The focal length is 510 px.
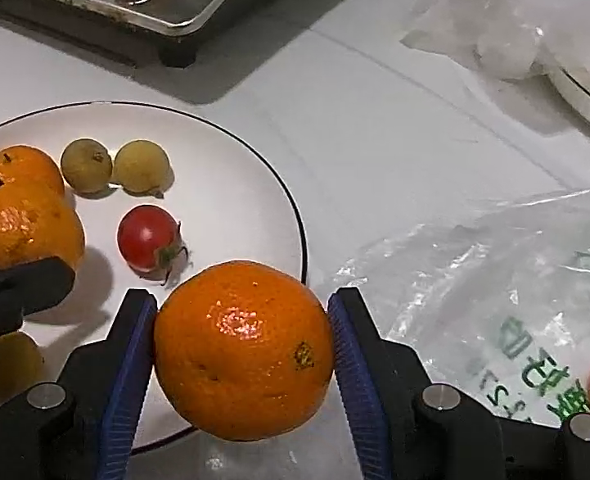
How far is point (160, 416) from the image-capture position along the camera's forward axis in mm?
153

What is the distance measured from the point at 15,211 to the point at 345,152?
0.189 m

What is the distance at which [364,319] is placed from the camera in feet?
0.358

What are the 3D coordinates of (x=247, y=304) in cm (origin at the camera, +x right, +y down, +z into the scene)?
(-1.0, 1.4, 10.8)

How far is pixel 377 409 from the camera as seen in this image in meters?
0.083

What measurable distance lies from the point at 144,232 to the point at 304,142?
128 mm

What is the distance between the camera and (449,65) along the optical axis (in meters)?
0.375

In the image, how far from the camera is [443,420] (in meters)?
0.077

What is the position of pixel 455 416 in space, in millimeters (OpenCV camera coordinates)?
(27, 30, 78)

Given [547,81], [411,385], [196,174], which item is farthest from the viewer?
[547,81]

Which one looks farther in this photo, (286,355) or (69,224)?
(69,224)

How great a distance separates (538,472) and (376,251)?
0.163 metres

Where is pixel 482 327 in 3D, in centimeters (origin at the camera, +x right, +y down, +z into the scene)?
(8.2, 4.0, 20.9)

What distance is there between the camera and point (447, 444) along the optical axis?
0.073m

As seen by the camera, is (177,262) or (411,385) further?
(177,262)

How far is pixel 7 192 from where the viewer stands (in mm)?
154

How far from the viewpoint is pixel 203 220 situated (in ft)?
0.744

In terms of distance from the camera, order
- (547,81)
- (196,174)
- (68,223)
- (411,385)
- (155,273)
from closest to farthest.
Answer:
(411,385), (68,223), (155,273), (196,174), (547,81)

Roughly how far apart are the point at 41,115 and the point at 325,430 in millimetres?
197

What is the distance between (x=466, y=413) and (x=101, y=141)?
0.215m

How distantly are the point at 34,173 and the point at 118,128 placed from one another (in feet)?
0.189

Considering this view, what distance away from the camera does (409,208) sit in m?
0.264

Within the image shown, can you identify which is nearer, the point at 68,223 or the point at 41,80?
the point at 68,223
